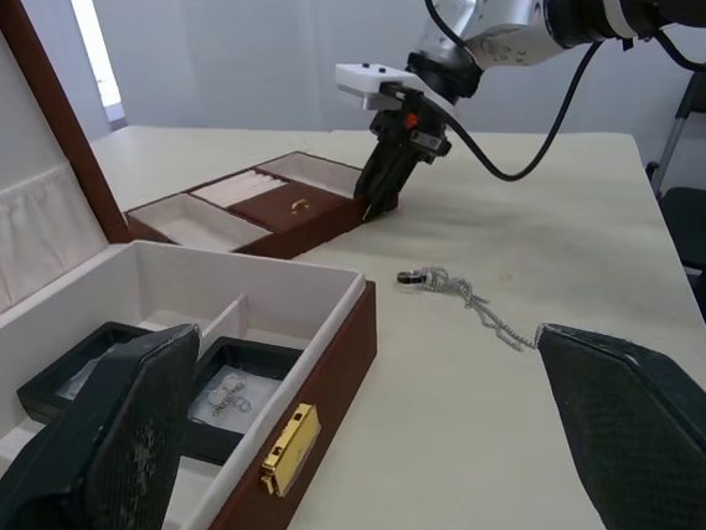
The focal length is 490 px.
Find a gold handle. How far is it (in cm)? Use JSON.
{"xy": [283, 463], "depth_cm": 17.6}
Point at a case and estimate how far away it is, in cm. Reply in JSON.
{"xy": [35, 261], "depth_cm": 28.4}
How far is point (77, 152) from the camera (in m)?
0.30
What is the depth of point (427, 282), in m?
0.35
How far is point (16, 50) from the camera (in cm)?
27.6
